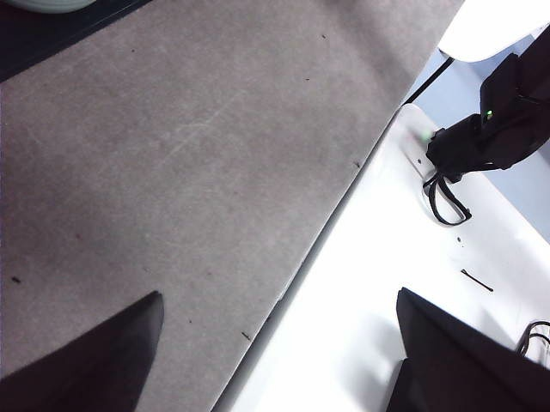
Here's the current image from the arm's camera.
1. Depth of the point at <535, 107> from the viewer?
Depth: 35.9 cm.
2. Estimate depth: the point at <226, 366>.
Its depth is about 28.7 cm.
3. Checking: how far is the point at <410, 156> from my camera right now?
Roughly 47.2 cm.
